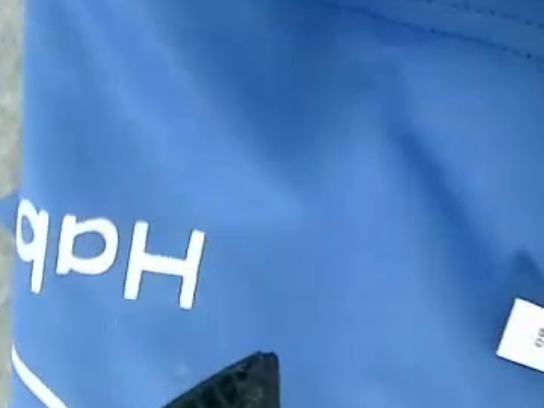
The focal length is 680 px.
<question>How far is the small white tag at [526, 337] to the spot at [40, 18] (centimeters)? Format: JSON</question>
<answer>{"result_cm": 15.1}</answer>
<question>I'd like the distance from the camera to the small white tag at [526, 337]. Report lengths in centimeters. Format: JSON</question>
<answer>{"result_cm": 17.9}</answer>
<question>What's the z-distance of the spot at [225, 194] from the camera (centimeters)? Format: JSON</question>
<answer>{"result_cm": 17.9}</answer>
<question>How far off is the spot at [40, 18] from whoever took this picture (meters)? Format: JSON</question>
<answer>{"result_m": 0.180}</answer>
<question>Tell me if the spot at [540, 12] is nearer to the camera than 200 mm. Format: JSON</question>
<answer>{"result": true}</answer>
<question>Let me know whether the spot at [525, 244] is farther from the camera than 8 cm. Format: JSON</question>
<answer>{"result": true}</answer>
